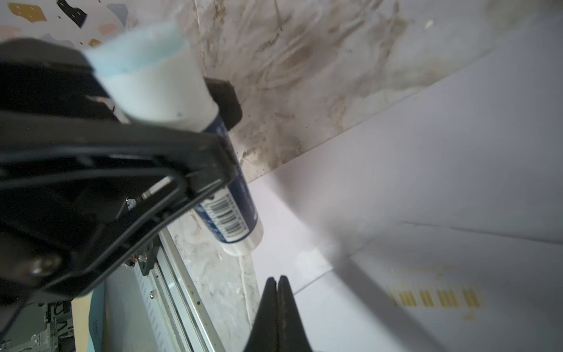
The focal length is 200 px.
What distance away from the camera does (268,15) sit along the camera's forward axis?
151 mm

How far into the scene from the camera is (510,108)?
0.074 meters

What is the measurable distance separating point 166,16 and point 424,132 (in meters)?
0.335

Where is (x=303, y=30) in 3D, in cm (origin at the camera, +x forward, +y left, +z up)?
(13.1, -1.7, 8.9)

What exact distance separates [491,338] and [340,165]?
8.8cm

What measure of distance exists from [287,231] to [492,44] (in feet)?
0.424

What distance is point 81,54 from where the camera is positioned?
7.2 cm

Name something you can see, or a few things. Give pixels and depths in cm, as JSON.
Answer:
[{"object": "uncapped glue stick", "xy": [232, 195], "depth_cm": 7.6}, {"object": "envelope", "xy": [427, 182], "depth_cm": 8.9}]

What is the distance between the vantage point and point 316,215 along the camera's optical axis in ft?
0.407

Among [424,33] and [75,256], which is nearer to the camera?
[75,256]

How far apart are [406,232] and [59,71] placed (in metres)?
0.148

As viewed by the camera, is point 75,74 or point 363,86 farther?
point 363,86

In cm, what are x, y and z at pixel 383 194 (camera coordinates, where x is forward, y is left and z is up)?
(10.0, -5.4, -1.0)

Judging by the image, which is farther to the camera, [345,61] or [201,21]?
[201,21]

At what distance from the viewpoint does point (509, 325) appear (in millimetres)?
73

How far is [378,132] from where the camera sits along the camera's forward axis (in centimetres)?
10.2

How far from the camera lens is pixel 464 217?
0.081 metres

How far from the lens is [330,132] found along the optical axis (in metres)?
0.118
